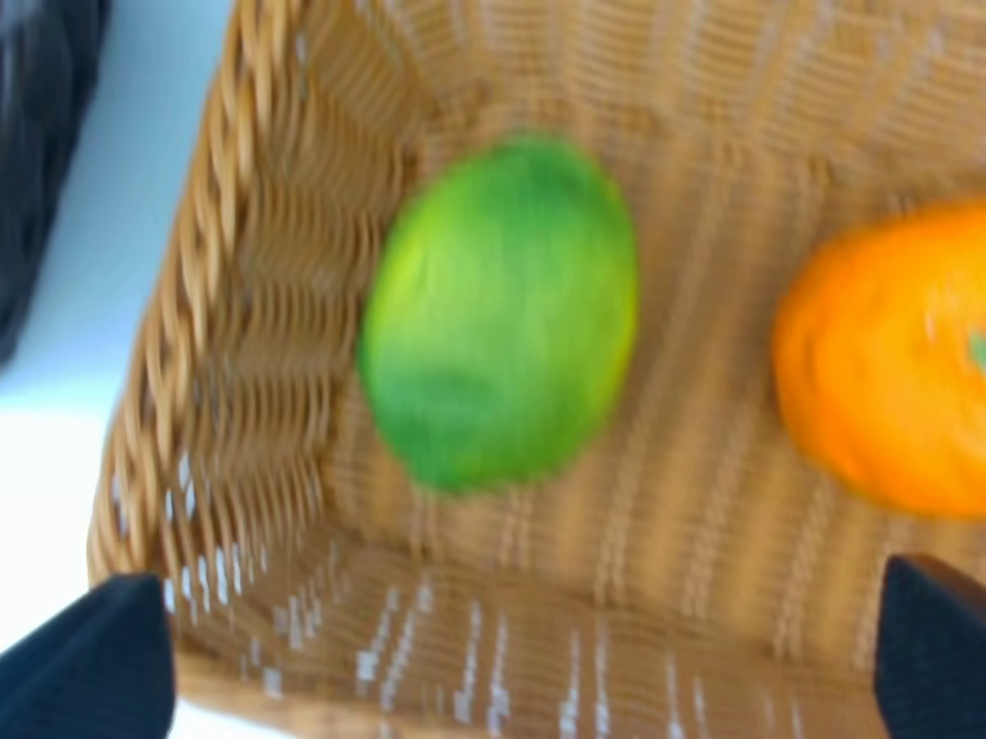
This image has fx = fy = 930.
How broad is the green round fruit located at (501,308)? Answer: 6.1 cm
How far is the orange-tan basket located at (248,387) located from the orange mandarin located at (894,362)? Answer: 13.8 cm
